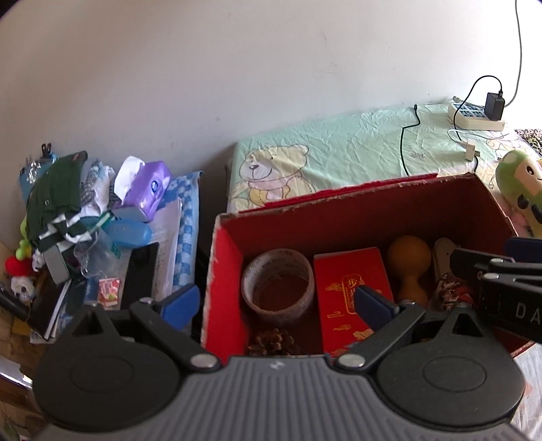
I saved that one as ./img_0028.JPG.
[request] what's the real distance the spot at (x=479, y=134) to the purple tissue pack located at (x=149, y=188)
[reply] 79.5 centimeters
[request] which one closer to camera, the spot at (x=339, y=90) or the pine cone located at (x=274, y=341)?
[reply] The pine cone located at (x=274, y=341) is the nearer one.
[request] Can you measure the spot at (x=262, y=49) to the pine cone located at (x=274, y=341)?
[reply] It comes to 55.4 centimeters.
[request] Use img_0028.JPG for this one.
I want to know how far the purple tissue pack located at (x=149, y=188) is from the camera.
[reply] Roughly 50.4 centimeters from the viewpoint.
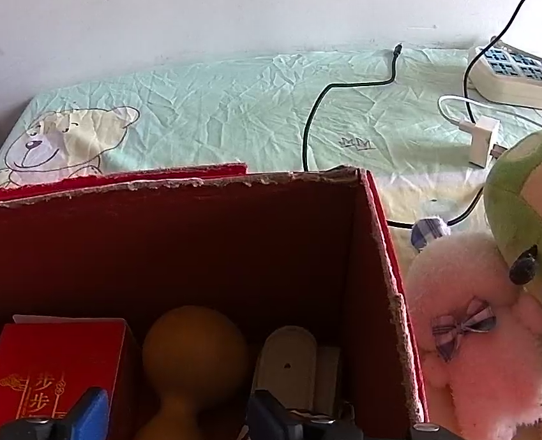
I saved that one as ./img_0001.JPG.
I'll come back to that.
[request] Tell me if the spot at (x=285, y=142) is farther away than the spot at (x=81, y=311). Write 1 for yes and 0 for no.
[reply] 1
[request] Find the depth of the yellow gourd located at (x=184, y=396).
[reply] 22.4 centimeters or so.
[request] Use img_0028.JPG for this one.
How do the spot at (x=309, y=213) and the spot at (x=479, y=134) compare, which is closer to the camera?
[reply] the spot at (x=309, y=213)
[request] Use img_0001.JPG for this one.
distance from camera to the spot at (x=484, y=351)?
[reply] About 22.2 centimeters.
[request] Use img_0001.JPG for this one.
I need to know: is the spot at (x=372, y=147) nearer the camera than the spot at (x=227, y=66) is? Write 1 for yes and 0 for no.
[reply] 1
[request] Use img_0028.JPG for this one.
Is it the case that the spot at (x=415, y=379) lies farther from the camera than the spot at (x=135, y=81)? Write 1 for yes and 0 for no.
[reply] 0
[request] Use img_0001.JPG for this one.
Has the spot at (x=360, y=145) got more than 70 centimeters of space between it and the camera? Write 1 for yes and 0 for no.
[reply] 0
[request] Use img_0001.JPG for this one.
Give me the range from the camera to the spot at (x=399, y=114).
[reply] Depth: 48.2 centimeters.
